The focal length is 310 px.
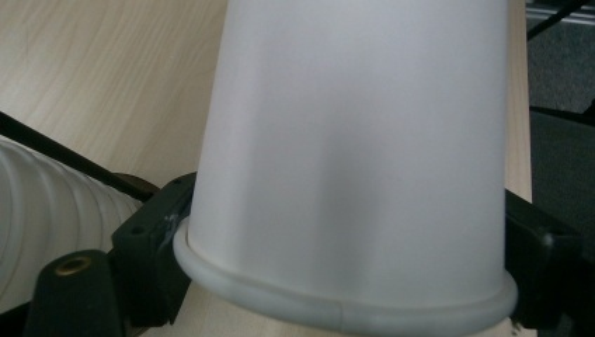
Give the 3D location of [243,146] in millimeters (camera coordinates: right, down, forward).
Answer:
(-10, -4, 56)

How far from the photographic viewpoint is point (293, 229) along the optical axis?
5.3cm

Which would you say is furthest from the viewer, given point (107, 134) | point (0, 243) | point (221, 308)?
point (107, 134)

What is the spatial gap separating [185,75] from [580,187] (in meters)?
0.353

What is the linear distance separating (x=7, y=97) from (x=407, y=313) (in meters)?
0.323

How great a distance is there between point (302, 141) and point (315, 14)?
2.3cm

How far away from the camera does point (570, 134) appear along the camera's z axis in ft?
0.967

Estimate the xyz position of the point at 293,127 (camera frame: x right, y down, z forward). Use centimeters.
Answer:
(-0.1, -0.7, 5.3)

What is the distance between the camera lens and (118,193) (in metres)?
0.164

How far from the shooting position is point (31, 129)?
111mm

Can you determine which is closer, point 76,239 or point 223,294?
point 223,294

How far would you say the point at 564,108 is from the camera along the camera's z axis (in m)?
0.941

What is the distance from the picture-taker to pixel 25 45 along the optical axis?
25.9cm

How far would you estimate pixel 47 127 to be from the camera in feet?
0.757

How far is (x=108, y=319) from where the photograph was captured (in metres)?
0.046

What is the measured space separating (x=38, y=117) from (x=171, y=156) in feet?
0.376

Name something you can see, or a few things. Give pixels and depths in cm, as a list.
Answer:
- cup [351,141]: 5.1 cm

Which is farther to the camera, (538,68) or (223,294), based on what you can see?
(538,68)
